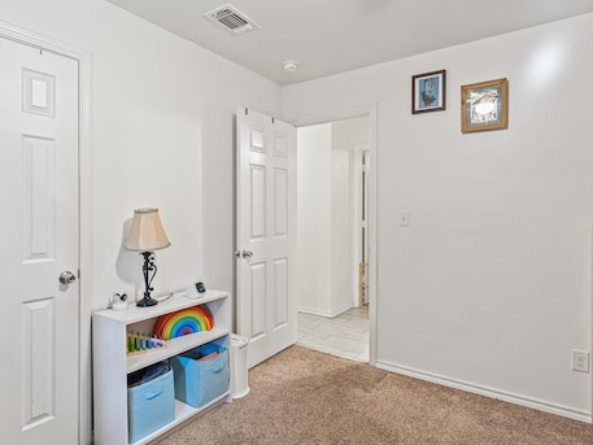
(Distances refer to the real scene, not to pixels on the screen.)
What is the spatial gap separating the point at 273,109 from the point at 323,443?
101 inches

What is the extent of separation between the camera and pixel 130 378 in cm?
210

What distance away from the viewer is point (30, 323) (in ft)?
5.69

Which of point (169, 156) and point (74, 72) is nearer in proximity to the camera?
point (74, 72)

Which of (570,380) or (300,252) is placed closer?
(570,380)

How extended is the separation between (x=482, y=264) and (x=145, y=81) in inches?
96.9

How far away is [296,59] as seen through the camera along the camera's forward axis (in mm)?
2799

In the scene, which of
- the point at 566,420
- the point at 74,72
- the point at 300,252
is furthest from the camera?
the point at 300,252

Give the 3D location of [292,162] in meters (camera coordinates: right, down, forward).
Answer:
(-0.04, -0.53, 3.33)

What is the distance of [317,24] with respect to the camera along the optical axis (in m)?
2.28

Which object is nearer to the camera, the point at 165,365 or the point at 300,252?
the point at 165,365

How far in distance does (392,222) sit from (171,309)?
5.61 ft

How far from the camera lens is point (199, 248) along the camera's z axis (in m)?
2.62

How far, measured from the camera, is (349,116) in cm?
308

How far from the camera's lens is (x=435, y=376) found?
2777 millimetres

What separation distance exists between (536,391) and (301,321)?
7.53 ft

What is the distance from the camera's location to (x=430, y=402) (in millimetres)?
2483

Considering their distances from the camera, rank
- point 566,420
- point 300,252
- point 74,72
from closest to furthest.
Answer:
1. point 74,72
2. point 566,420
3. point 300,252

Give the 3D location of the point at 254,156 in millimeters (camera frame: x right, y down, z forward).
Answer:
(-327, -515, 2883)

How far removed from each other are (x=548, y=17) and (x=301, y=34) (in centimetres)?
145

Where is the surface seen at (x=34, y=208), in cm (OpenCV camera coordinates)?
(-125, -7, 173)

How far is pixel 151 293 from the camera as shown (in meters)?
2.27

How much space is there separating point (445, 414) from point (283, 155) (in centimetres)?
219
